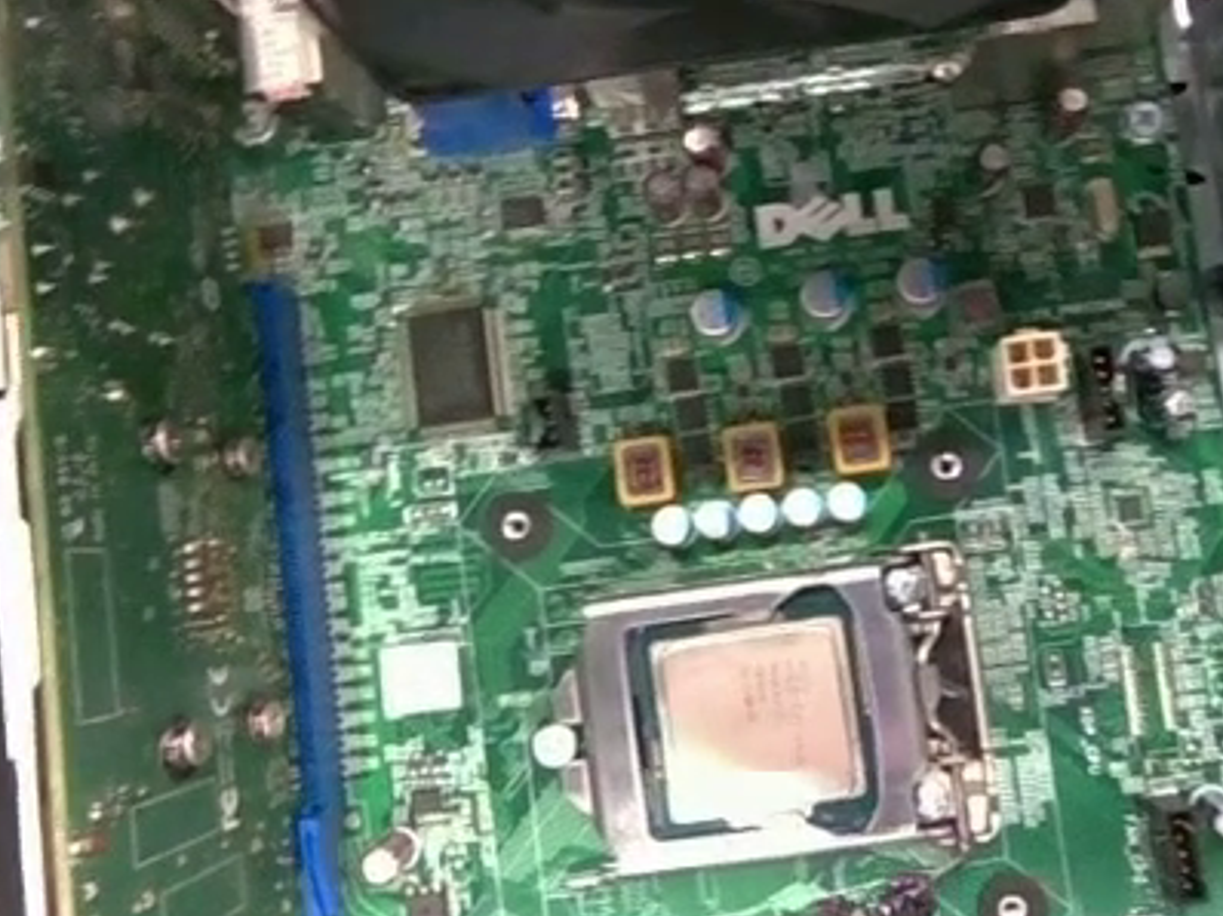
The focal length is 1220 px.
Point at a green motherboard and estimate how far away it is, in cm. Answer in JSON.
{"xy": [742, 404], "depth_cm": 21.3}
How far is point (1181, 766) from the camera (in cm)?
20.6
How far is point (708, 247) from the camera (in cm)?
21.6
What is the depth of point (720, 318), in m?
0.207
